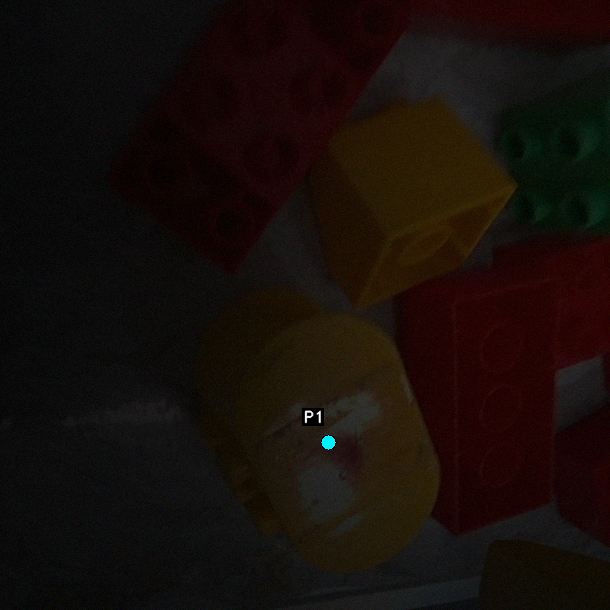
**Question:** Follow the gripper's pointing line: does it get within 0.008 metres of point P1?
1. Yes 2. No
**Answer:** 2.

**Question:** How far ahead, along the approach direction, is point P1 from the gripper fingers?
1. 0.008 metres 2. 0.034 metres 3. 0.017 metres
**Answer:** 2.

